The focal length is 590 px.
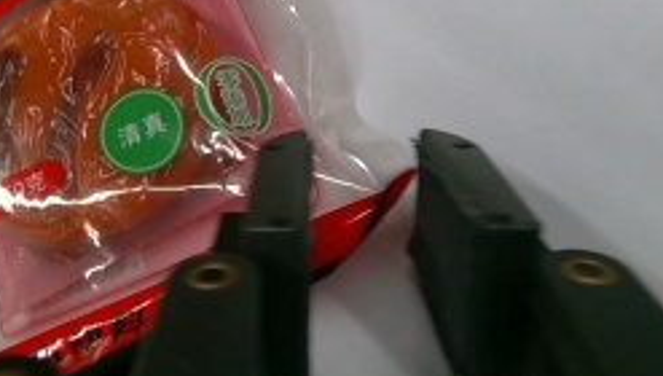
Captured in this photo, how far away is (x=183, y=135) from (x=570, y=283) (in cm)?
7.3

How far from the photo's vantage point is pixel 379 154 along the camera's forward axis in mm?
102

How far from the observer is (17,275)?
0.095 m

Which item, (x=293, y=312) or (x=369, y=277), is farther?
(x=369, y=277)

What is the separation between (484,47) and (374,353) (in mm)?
69

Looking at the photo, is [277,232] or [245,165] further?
[245,165]

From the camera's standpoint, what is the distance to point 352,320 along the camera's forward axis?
11.2 cm

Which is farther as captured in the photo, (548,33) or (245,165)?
(548,33)

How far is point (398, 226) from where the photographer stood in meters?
0.099

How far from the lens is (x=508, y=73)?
12.4cm

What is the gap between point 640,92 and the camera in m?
0.118

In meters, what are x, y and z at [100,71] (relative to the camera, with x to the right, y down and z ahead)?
(-0.047, -0.024, 0.116)

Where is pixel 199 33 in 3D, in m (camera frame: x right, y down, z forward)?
(-0.027, -0.032, 0.119)

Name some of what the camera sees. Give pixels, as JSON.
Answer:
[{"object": "red-and-black clear-film snack packet", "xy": [95, 122]}]

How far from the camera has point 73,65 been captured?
4.63 inches

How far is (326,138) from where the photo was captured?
10.7cm

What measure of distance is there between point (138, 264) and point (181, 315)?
35mm

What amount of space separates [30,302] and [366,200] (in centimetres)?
5.5
